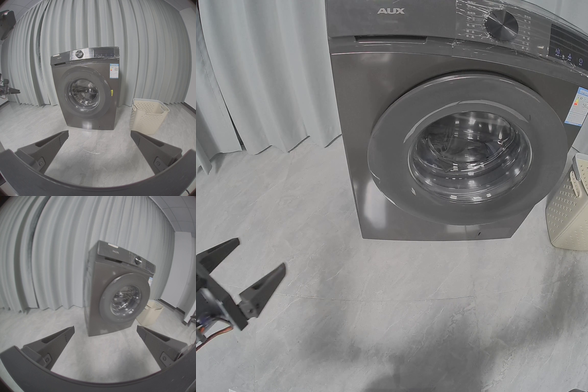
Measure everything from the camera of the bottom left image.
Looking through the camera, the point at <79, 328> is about 740 mm away.
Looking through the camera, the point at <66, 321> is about 798 mm away.
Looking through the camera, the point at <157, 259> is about 1083 mm away.
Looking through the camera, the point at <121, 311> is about 626 mm away.
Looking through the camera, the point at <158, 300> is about 1875 mm away.
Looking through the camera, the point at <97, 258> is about 340 mm away.
